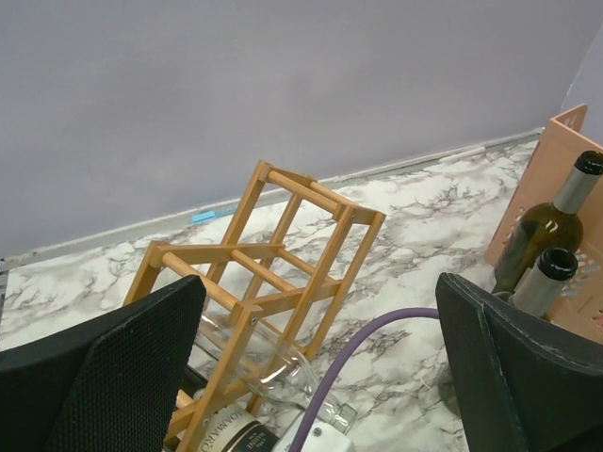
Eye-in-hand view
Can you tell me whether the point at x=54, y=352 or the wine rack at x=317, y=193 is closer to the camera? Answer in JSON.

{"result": "point at x=54, y=352"}

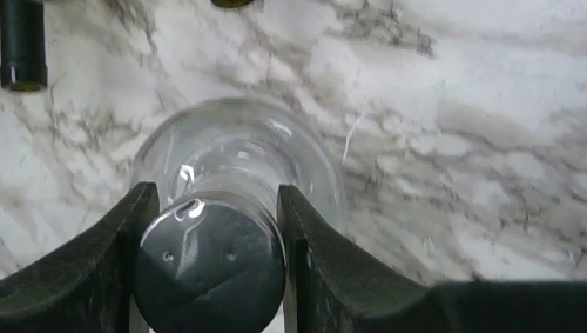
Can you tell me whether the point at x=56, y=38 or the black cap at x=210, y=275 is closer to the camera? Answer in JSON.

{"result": "black cap at x=210, y=275"}

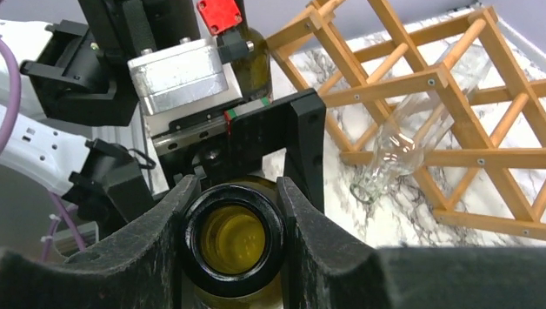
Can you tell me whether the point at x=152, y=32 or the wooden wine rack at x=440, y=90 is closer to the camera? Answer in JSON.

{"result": "point at x=152, y=32"}

